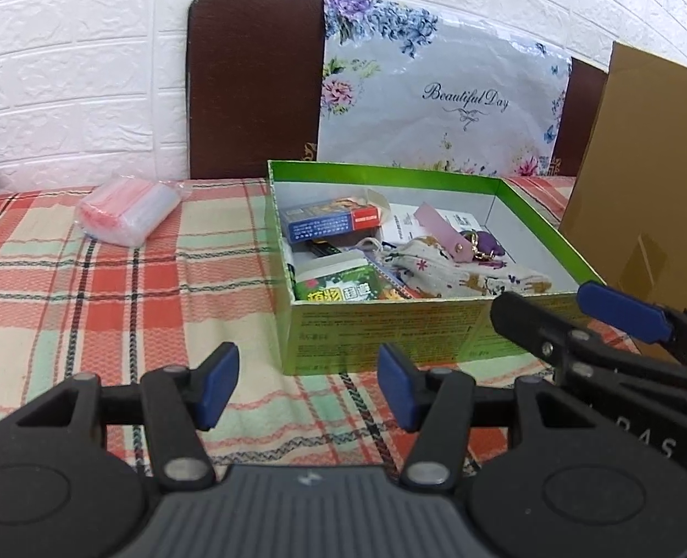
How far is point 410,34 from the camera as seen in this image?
1.563 ft

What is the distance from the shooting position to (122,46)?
14.98 inches

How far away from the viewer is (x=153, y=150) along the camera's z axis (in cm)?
47.6

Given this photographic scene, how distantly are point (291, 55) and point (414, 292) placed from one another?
335mm

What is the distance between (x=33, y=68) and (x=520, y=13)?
72.3 cm

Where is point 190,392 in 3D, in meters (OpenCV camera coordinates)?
(-0.039, 0.030, 0.098)

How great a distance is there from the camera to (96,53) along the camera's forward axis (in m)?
0.37

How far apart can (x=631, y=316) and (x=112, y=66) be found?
553mm

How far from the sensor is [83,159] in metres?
0.44

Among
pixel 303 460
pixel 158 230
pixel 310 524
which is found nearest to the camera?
pixel 310 524

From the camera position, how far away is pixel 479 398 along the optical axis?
0.10 m

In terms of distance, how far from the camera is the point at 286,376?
27.0 centimetres

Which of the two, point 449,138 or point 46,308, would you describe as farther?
point 449,138

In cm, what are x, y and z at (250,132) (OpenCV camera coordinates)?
(-11.7, -18.7, 49.0)

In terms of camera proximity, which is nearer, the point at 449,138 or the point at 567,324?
the point at 567,324

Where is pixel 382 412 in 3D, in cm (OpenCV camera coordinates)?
(2.6, 8.6, 25.5)

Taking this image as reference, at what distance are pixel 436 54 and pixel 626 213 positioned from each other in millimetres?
333

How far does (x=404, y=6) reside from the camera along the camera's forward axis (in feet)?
1.50

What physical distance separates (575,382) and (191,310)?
272mm

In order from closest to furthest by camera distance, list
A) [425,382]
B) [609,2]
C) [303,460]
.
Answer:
1. [425,382]
2. [303,460]
3. [609,2]

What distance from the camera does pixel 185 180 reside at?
49.2 cm

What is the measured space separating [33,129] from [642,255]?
0.73 metres

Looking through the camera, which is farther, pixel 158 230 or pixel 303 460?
pixel 158 230
